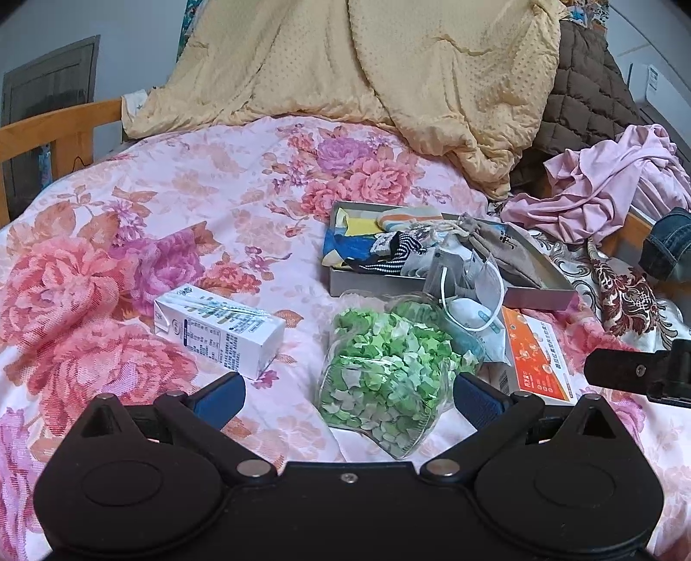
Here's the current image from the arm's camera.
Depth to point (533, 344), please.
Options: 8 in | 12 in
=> 12 in
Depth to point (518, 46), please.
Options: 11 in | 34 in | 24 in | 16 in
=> 24 in
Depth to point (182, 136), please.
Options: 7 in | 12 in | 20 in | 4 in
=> 20 in
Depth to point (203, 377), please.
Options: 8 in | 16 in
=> 8 in
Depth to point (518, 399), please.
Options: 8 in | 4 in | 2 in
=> 4 in
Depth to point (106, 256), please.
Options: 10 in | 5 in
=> 10 in
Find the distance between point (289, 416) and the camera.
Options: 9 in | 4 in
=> 9 in
